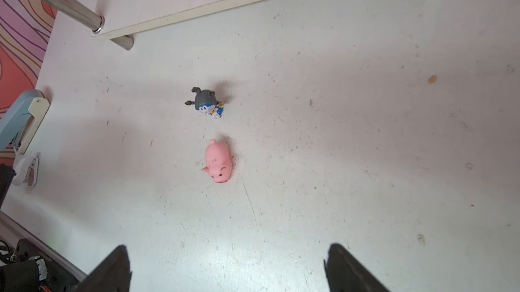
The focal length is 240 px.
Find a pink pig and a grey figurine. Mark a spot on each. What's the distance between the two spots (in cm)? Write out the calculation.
Pink pig: pixel (218, 157), depth ~ 29.4 cm
Grey figurine: pixel (206, 103), depth ~ 30.5 cm
Difference in the image plane ~ 6.5 cm
Depth difference = 30.5 - 29.4 = 1.1 cm
Total distance = sqrt(difference in the image plane**2 + depth difference**2) = sqrt(6.5**2 + 1.1**2) = 6.6 cm
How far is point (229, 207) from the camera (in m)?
0.300
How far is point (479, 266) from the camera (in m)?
0.190
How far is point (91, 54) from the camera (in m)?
0.522
